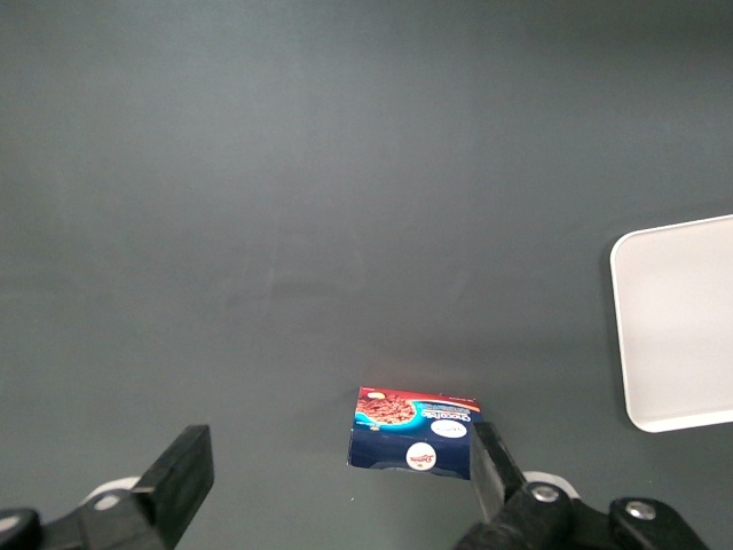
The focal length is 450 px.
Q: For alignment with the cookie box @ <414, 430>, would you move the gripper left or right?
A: right
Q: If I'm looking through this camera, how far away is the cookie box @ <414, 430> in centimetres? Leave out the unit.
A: 49.5
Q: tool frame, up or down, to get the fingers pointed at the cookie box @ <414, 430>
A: down
